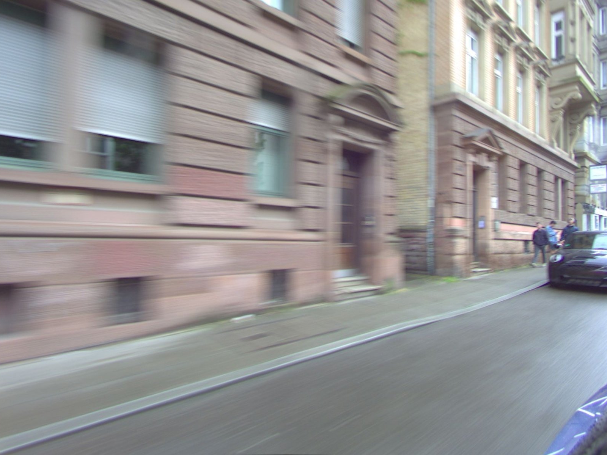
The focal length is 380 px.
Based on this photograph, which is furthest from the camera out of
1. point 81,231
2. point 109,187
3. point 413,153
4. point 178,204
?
point 413,153

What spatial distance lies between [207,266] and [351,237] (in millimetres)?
3803

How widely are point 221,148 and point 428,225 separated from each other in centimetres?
767

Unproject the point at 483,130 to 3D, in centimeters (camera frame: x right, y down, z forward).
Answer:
(528, -275, 1131)

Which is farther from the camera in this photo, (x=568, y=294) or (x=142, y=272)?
(x=568, y=294)

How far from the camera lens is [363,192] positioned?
8.52m

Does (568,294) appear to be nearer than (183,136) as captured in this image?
No

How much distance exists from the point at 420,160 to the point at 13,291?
34.6ft

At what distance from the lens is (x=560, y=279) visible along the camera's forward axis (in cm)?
956

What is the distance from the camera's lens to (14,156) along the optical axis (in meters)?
4.21

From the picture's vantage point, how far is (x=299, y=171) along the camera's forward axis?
686cm

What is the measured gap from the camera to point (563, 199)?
60.3ft

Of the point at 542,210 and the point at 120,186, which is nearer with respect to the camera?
the point at 120,186

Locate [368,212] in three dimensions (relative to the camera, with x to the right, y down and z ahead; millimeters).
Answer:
(1430, -326, 8427)

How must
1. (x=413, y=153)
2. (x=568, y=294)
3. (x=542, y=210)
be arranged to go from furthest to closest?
(x=542, y=210), (x=413, y=153), (x=568, y=294)

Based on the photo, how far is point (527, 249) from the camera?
14596 mm

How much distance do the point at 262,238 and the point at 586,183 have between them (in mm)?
23286

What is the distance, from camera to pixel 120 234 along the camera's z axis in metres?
4.58

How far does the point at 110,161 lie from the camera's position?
9600 mm

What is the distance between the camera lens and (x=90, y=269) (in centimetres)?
432

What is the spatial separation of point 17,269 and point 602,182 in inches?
1058

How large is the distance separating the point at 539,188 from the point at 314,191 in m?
14.0

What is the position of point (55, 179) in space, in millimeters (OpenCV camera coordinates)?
(-2852, -530, 4208)
